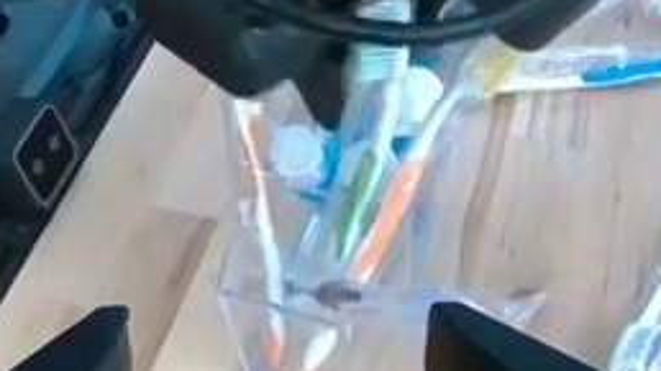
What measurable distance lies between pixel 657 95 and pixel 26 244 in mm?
347

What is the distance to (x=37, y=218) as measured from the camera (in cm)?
43.6

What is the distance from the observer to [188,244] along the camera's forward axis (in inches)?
16.84

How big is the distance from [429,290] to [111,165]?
7.63 inches

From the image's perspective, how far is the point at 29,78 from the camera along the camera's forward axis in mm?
1741

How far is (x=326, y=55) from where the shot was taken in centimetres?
26.2

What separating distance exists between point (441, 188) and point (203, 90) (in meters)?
0.16

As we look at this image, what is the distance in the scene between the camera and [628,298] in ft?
1.29

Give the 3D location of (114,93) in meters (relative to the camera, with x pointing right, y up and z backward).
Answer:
(-0.136, 0.058, -0.504)

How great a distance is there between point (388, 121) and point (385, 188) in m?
0.03

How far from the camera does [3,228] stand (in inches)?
17.31

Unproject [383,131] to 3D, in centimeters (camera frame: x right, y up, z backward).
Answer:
(1.6, 1.7, -27.4)

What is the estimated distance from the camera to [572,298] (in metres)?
0.40

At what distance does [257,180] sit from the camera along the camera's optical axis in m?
0.33

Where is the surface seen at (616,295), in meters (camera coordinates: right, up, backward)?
(0.126, -0.050, -0.393)

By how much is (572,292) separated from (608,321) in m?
0.02

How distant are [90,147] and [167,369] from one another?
0.521ft

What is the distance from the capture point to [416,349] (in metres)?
0.38
